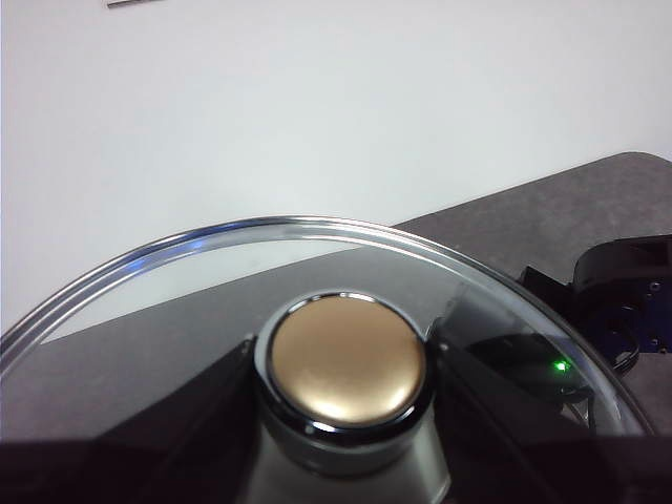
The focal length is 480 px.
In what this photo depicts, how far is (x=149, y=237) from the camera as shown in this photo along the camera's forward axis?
2.631 feet

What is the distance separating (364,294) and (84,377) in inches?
29.39

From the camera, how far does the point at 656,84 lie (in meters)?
1.079

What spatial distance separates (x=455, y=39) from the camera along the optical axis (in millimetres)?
840

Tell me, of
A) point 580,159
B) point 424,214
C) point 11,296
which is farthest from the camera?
point 580,159

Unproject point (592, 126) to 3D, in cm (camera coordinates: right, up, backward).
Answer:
(55.8, 28.3, -107.5)

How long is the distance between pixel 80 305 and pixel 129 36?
587mm

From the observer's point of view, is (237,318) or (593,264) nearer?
(593,264)

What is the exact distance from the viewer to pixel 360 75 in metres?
0.806

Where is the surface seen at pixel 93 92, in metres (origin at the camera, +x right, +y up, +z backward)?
(-0.347, 0.222, -0.667)

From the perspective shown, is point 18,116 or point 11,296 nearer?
point 18,116

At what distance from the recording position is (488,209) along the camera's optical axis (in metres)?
1.015

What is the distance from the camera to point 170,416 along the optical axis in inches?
3.41

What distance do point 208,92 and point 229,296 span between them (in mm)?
311

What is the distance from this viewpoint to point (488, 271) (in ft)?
0.701

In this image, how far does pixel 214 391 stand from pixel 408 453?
54 millimetres

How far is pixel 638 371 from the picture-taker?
638 mm
